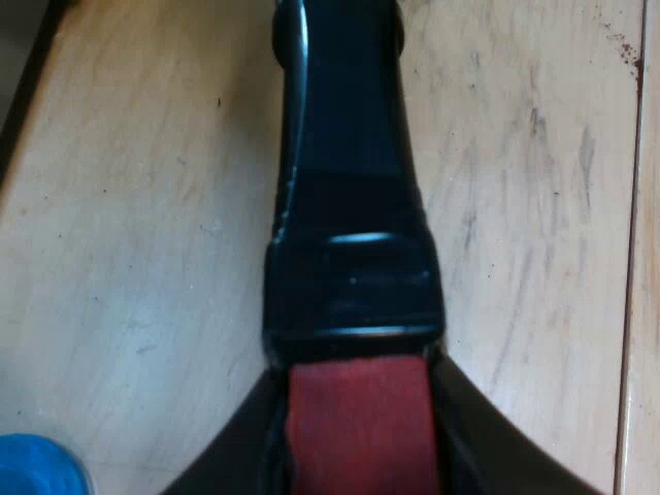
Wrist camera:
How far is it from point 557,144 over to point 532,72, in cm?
3.6cm or so.
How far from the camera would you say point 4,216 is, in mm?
Its depth is about 246mm.
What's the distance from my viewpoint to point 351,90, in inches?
Approximately 4.3in.
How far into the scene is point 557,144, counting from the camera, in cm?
Around 26.4cm.
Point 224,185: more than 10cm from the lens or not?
yes
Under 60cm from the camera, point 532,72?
yes
